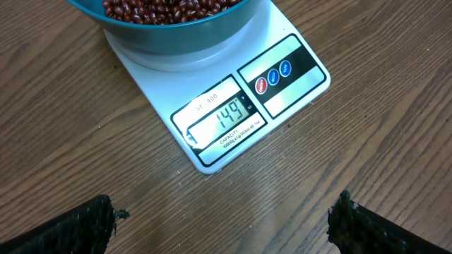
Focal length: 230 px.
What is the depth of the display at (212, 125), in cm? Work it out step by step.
Physical span ≈ 5.3 cm
Opposite edges: (194, 139), (243, 104)
Span in pixels = sqrt((243 - 194)^2 + (139 - 104)^2) = 60 px
Distance from the camera = focal length * physical span / span in pixels = 230 * 5.3 / 60 = 20.3 cm
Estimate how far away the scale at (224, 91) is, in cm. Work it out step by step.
Physical span ≈ 15.0 cm
Opposite edges: (154, 107), (283, 14)
Span in pixels = sqrt((283 - 154)^2 + (107 - 14)^2) = 159 px
Distance from the camera = focal length * physical span / span in pixels = 230 * 15.0 / 159 = 21.7 cm
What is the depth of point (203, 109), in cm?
20.3
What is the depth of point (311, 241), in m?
0.20
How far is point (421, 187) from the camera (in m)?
0.21
